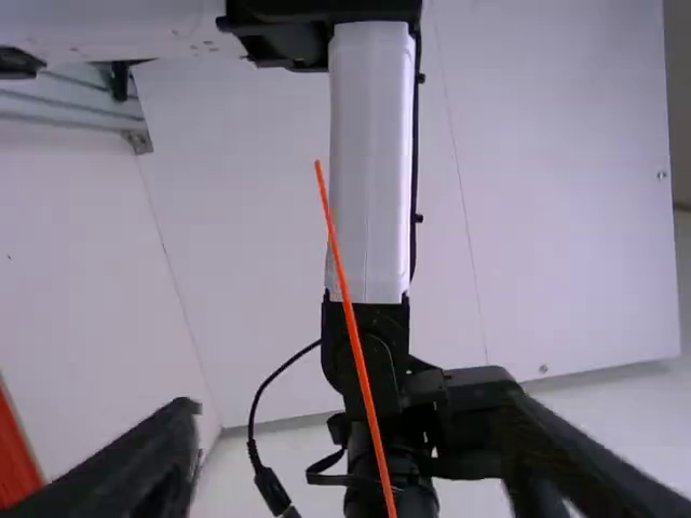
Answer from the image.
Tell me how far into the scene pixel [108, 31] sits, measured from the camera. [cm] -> 29.1
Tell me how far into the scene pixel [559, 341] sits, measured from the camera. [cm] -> 87.0
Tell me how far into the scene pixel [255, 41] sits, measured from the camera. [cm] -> 29.9
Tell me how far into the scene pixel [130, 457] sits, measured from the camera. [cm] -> 6.7
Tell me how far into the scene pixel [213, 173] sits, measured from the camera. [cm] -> 82.1
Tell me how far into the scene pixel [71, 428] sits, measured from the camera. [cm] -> 54.7
